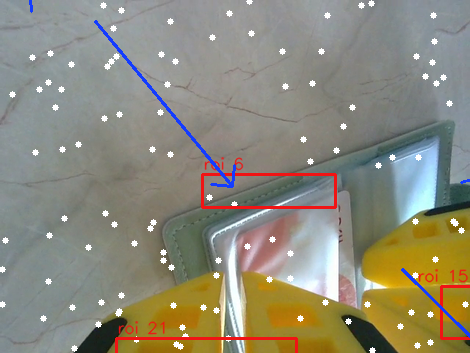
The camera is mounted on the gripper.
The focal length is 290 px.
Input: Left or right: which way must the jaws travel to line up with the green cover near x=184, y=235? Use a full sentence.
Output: Relative to the end effector, the green cover near x=184, y=235 falls on the left.
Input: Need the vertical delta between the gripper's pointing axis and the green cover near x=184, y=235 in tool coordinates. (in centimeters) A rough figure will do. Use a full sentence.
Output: In the wrist camera image, the vertical offset of the green cover near x=184, y=235 from the gripper's pointing line is 1 centimeter up.
